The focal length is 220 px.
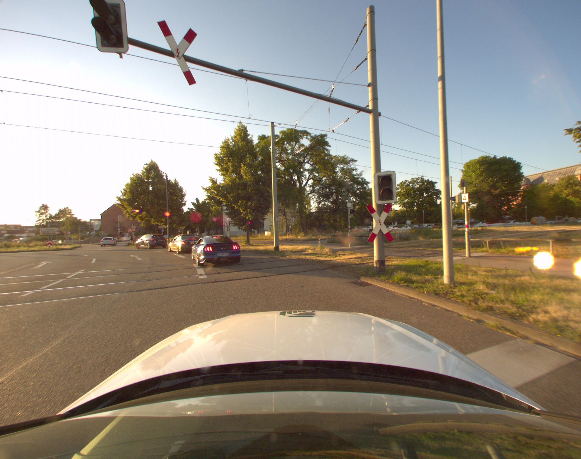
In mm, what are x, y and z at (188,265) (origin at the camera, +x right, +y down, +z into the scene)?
(-4955, 1696, 10154)

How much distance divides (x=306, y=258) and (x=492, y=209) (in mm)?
73126

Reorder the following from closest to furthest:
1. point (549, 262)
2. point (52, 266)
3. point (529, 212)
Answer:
point (549, 262)
point (52, 266)
point (529, 212)

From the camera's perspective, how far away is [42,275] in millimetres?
8519

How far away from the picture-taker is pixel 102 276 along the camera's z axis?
25.6ft

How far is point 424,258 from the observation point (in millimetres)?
9853

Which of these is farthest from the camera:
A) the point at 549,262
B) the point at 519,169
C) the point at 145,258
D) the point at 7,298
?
the point at 519,169

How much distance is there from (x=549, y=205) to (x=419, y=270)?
93.6 metres

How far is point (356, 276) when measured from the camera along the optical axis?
22.4ft

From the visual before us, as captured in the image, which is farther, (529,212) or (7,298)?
(529,212)

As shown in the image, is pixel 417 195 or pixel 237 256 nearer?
pixel 237 256

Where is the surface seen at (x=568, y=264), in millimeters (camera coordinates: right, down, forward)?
(8924, 1155, 7089)

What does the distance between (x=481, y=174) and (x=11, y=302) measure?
97.2 meters

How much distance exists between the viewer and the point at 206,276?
24.4ft

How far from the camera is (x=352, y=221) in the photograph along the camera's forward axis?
33869mm

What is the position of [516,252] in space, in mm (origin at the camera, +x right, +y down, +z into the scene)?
(10342, 1139, 10129)

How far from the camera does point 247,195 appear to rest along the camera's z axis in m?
17.9

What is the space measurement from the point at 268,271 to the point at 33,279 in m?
8.35

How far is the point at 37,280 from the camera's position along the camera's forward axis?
7487mm

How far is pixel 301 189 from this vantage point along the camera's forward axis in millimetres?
23892

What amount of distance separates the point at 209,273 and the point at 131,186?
28705 mm

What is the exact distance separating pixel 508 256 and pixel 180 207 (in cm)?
3544
